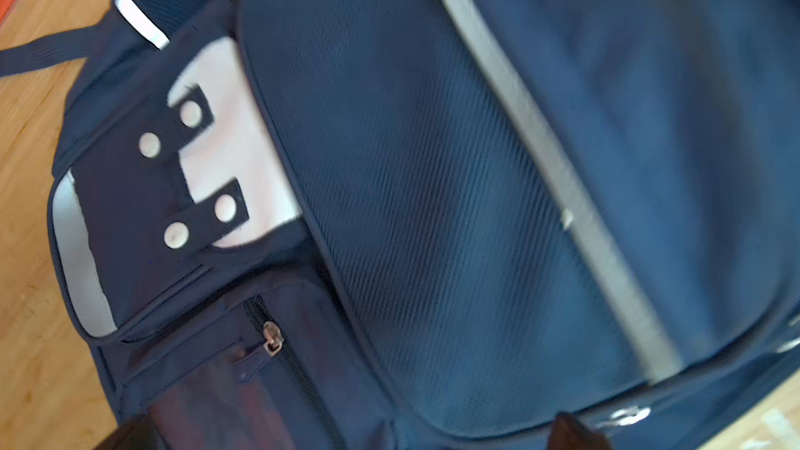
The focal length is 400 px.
Operator: From the camera's own point of view, is the silver strip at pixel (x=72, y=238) toward its left or right?
Robot: left
Operator: If the arm jogs its gripper a bit to the left in the camera image, does that move it away from or toward the silver strip?
Robot: toward
